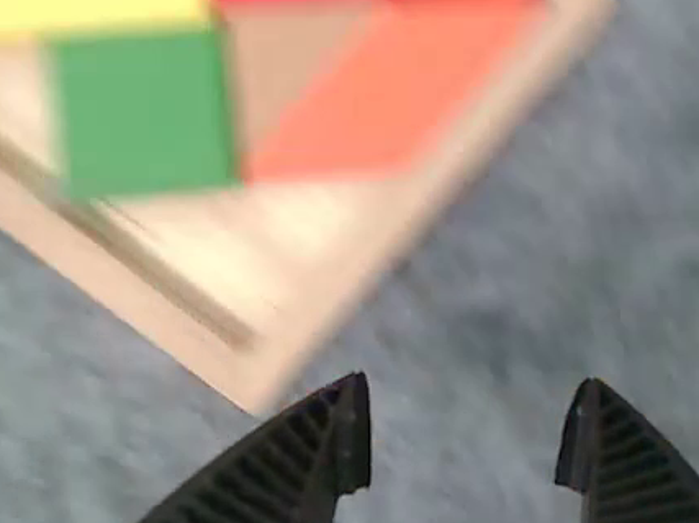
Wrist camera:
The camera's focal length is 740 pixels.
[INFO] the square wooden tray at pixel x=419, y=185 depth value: 6 inches.
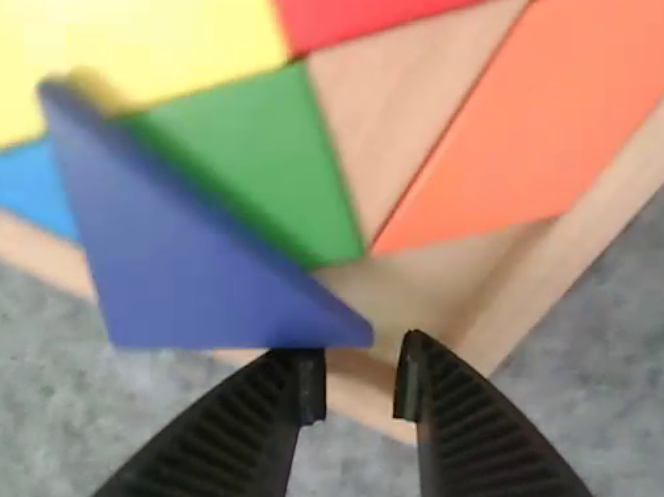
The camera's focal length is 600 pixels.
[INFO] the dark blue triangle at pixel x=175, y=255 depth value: 4 inches.
